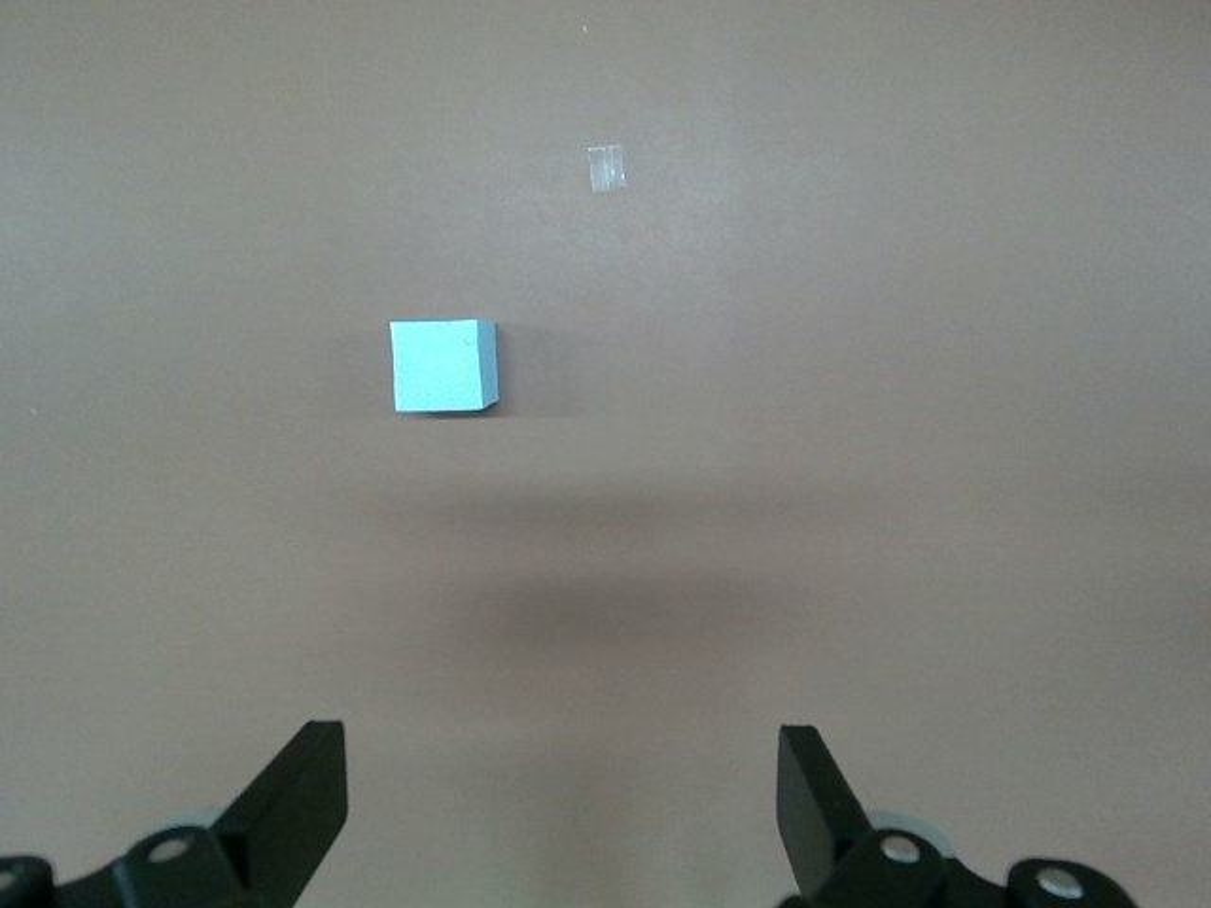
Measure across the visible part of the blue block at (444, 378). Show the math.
True span ≈ 5.9 cm
Edge pixels: (443, 322), (446, 411)
Apparent span = sqrt((446 - 443)^2 + (411 - 322)^2) = 89 px
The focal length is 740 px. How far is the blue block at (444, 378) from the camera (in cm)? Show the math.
Depth = focal length * true span / apparent span = 740 * 5.9 / 89 = 49.1 cm
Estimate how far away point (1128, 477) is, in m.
0.541
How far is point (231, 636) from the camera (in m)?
0.588
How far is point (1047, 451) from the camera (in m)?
0.540
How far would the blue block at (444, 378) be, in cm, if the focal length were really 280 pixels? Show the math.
Depth = focal length * true span / apparent span = 280 * 5.9 / 89 = 18.6 cm
